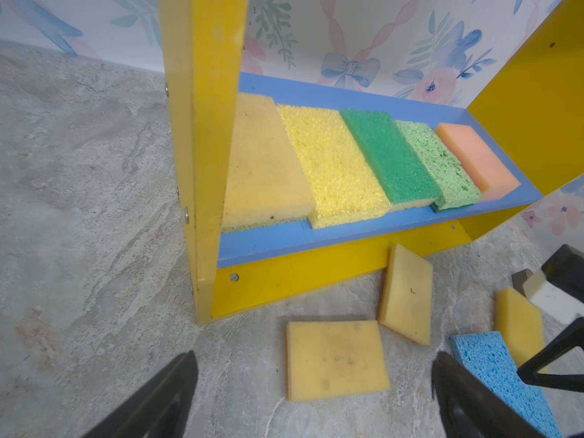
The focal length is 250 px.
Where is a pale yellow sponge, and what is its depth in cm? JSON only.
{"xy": [347, 190], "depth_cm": 20.3}
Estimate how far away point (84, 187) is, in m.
0.285
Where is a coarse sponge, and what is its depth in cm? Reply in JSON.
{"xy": [405, 180], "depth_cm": 23.4}
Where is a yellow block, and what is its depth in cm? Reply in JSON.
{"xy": [335, 352], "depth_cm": 27.0}
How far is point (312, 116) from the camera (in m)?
0.241
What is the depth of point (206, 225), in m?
0.118
